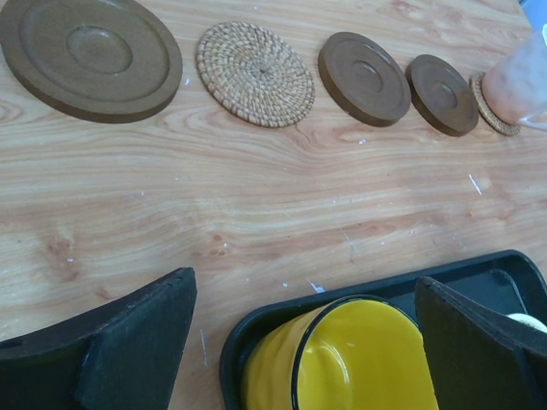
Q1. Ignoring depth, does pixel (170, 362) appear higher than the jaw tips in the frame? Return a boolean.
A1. False

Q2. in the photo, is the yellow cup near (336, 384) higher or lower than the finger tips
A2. Lower

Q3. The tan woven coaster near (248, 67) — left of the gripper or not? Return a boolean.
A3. True

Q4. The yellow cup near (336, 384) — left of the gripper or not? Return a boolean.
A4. False

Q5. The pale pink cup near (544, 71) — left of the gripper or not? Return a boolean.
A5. False

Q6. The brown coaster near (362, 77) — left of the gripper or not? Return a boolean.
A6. False

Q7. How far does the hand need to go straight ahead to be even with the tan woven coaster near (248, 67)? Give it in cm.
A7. 23.0 centimetres

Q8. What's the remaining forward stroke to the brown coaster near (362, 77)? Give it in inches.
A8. 11.4 inches

